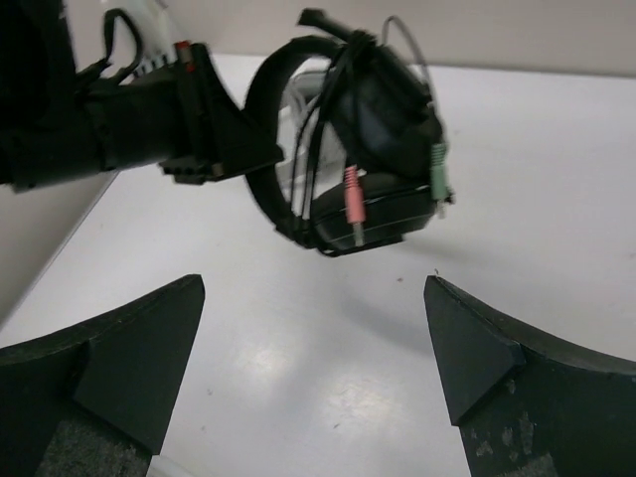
(1) If the earcup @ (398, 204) and the padded headband were packed into a tray keeping their left-to-right order from the photo, which end would the earcup go in, left or right?
Solution: right
(2) Would pulling the earcup toward the padded headband mean dragging it to the right in the image?
Solution: no
